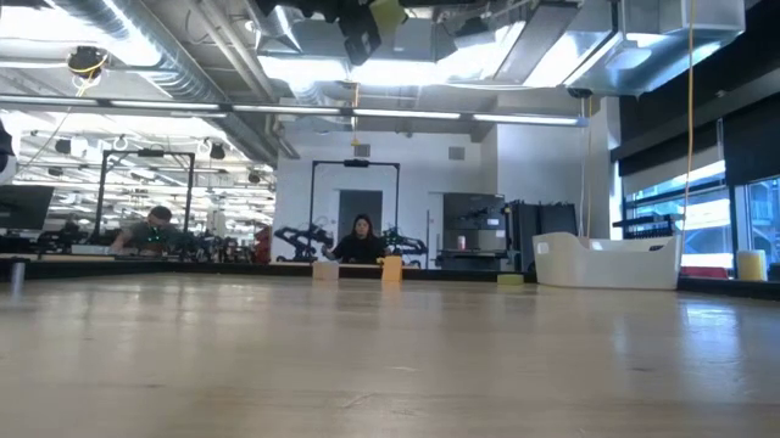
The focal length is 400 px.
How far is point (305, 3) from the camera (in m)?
0.498
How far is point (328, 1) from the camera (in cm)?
48.2
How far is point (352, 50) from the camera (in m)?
0.520
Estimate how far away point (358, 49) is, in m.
0.551
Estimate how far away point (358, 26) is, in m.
0.484
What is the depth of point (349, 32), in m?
0.510
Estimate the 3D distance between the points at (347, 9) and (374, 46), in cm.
6.9
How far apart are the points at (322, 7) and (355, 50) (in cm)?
6.3
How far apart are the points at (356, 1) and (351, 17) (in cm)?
3.4
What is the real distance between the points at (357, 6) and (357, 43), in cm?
5.3
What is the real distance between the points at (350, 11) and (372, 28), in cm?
6.0
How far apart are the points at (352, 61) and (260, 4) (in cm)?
14.1
